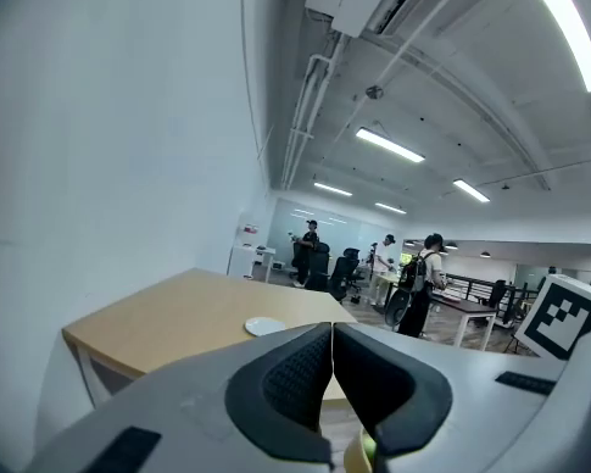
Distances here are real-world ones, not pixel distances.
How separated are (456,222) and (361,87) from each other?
427.9 centimetres

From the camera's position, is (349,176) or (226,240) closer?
(226,240)

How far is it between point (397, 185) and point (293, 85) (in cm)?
412.4

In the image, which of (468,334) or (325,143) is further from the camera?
(325,143)

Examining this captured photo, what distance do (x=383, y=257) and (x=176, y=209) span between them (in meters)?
3.687

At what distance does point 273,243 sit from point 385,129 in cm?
383.3

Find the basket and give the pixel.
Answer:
[358,466]

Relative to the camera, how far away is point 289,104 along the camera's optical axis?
107.35 inches

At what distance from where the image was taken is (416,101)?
1.979 meters

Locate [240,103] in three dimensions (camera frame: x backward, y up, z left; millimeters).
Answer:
(-1154, 948, 423)

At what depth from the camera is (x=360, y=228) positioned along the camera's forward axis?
498.6cm

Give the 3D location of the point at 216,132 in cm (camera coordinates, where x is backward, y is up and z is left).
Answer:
(-99.3, 61.0, 48.6)

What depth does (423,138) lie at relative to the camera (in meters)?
2.666

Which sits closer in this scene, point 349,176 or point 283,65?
point 283,65

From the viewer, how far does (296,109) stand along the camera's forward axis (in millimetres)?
2012

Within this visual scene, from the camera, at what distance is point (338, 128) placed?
333.5cm

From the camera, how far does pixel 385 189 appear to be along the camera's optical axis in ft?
16.047

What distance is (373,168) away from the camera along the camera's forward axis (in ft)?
14.674
